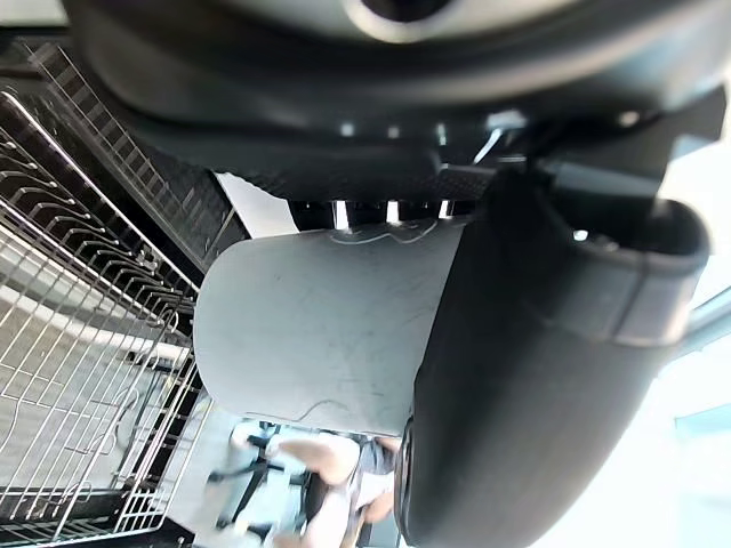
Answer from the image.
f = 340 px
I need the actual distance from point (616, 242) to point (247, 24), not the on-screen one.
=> 51 mm
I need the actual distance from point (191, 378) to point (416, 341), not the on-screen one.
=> 677 mm
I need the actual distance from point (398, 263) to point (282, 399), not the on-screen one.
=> 50 mm
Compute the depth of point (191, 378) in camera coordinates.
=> 630 mm
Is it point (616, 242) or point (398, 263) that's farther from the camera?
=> Point (398, 263)
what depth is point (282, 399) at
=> 96 mm
